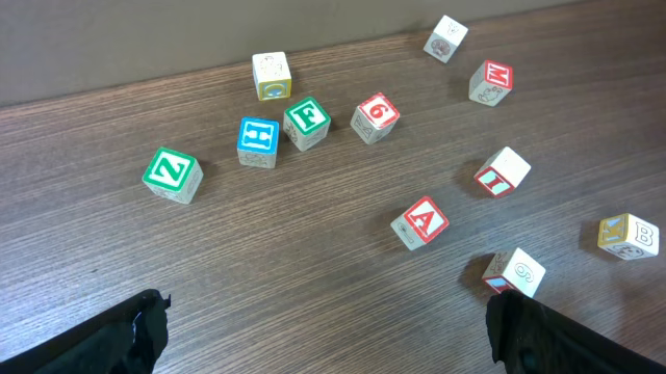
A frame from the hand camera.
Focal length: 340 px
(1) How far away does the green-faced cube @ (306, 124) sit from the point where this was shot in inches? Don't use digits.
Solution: eleven inches
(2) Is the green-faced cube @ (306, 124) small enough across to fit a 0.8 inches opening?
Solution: nope
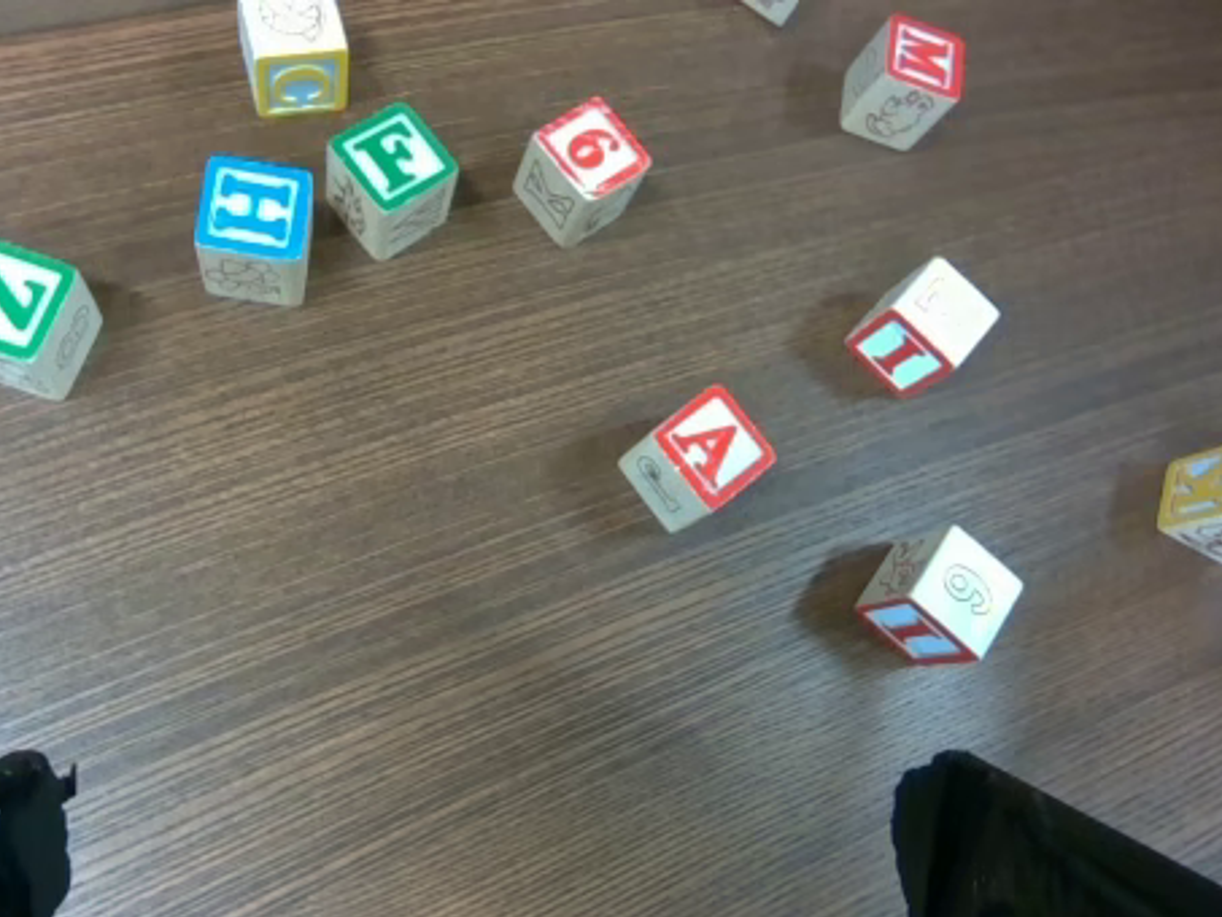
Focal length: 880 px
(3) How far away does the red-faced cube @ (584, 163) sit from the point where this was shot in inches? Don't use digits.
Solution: eleven inches
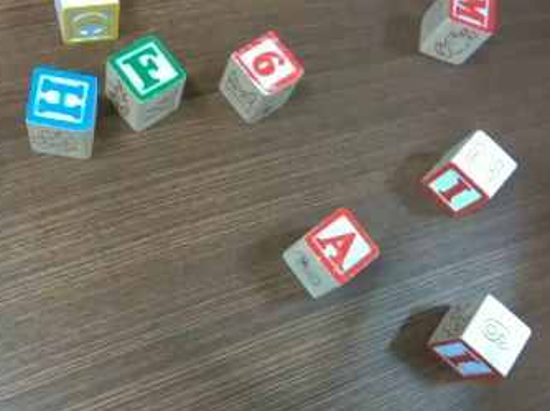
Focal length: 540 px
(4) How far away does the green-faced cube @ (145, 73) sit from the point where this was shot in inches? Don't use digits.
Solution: ten inches
